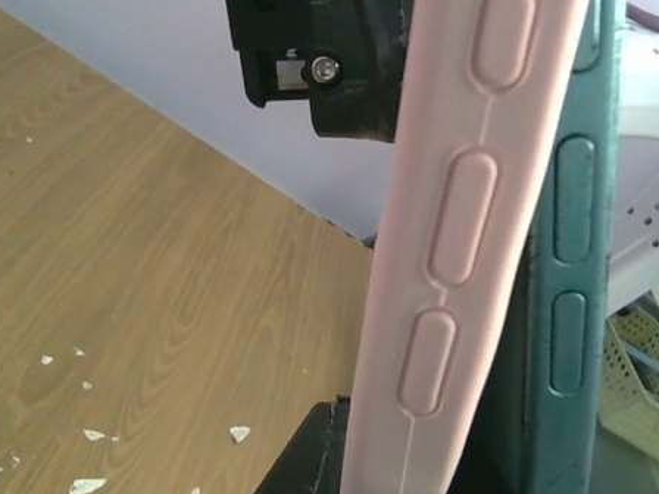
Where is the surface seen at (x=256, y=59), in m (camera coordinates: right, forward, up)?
(-0.021, 0.165, 0.054)

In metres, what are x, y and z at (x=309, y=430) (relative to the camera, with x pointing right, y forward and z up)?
(-0.003, 0.080, -0.025)

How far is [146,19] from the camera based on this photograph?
67.7 centimetres

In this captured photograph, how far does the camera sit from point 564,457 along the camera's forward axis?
0.212 feet

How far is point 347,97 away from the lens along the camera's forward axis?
13.6cm

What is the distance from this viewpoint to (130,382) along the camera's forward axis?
43.8 cm

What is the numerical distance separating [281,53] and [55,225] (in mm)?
390

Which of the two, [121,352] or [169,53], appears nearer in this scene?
[121,352]

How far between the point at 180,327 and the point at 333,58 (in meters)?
0.40

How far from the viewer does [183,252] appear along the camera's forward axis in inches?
21.91

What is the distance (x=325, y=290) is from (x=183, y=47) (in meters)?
0.33

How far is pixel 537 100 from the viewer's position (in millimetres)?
43

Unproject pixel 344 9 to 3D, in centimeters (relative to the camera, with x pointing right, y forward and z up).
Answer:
(0.4, 13.6, 5.7)

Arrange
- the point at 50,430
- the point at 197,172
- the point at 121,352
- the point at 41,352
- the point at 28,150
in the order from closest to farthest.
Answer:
the point at 50,430 → the point at 41,352 → the point at 121,352 → the point at 28,150 → the point at 197,172

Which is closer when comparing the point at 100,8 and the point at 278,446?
the point at 278,446

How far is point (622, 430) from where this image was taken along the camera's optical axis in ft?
2.60

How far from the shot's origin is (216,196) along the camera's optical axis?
64.1 centimetres

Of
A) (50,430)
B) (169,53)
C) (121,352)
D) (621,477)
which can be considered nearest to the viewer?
(50,430)

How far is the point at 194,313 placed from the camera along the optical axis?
515 mm

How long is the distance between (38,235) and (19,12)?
362mm

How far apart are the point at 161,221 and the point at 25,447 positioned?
0.807ft

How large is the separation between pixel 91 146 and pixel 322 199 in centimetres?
31.2

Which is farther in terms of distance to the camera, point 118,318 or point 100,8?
point 100,8
